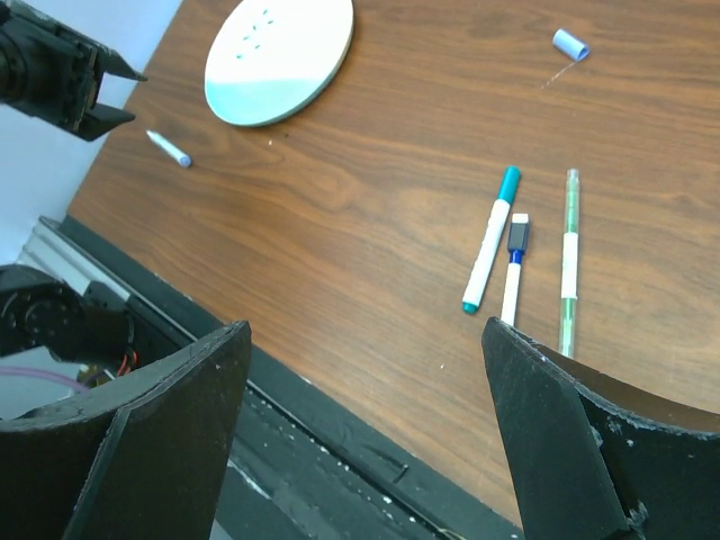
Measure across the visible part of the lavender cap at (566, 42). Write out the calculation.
Actual span ≈ 3.2 cm
Opposite edges: (554, 33), (585, 56)
Apparent span = √((585 − 554)² + (56 − 33)²) = 39 px
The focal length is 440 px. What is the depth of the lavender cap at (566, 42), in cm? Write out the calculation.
Depth = focal length × actual span / apparent span = 440 × 3.2 / 39 = 36.1 cm
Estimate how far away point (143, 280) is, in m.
0.53
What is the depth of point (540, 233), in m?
0.34
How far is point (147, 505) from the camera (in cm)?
8.1
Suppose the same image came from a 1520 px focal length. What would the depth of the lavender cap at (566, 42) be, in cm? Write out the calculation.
Depth = focal length × actual span / apparent span = 1520 × 3.2 / 39 = 124.7 cm
